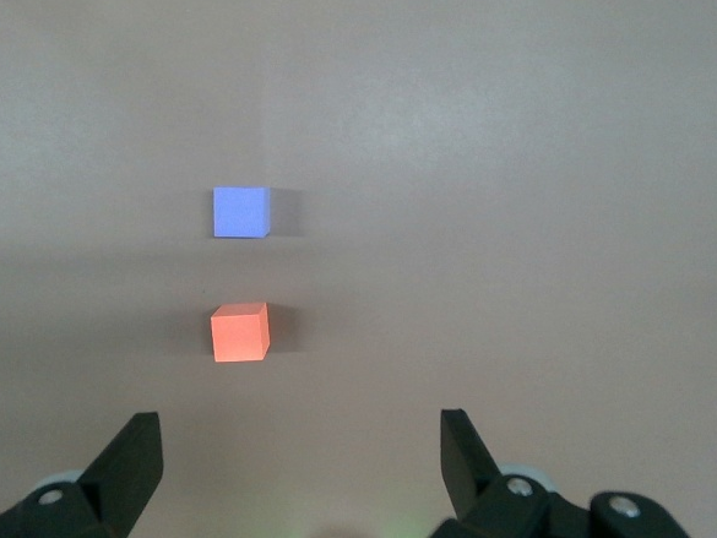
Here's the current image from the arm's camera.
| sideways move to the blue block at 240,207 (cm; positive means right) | -9.5 |
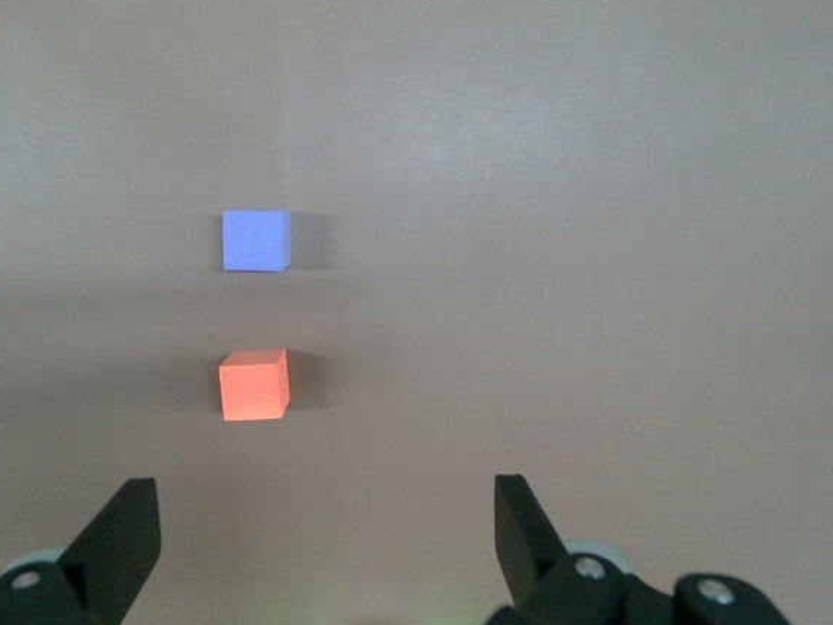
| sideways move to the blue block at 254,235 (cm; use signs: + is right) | -9.6 |
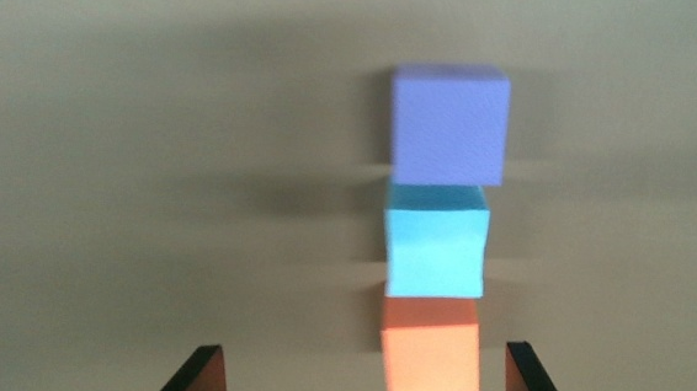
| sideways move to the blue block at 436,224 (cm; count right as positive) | 3.3 |
